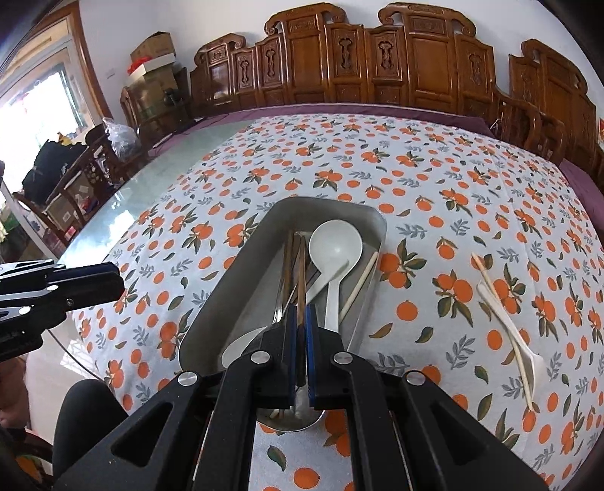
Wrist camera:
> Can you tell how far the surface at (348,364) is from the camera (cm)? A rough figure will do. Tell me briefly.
That's 8 cm.
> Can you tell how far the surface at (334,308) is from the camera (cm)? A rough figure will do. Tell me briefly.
That's 20 cm.
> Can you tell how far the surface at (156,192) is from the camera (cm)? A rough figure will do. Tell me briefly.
That's 49 cm.
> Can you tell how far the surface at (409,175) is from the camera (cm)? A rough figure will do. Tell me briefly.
That's 34 cm.
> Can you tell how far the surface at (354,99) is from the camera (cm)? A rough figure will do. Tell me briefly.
That's 105 cm.
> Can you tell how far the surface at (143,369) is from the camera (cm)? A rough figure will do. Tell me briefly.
That's 20 cm.
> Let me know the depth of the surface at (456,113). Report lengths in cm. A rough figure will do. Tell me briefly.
Looks like 82 cm.
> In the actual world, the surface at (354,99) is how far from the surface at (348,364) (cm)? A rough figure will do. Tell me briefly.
My estimate is 135 cm.
